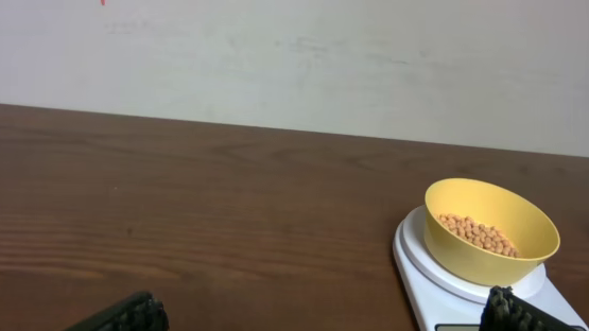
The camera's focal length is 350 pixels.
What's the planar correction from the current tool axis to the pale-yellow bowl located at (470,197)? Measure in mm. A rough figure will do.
152 millimeters right and 94 millimeters down
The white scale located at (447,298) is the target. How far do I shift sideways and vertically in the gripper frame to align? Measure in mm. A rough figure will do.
104 millimeters right and 141 millimeters down
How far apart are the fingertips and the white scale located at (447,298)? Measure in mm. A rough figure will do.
approx. 234 millimeters
